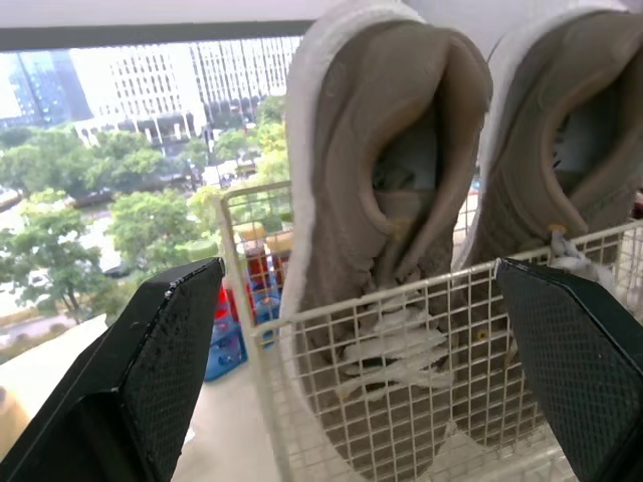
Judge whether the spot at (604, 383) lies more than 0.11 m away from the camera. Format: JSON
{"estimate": false}
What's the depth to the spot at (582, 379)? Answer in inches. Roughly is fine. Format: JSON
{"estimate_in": 3}
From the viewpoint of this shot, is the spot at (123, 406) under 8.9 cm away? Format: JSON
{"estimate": true}
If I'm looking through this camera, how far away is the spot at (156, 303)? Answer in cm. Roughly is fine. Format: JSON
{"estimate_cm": 7}
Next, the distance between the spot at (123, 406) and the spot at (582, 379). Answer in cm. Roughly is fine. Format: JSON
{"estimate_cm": 7}
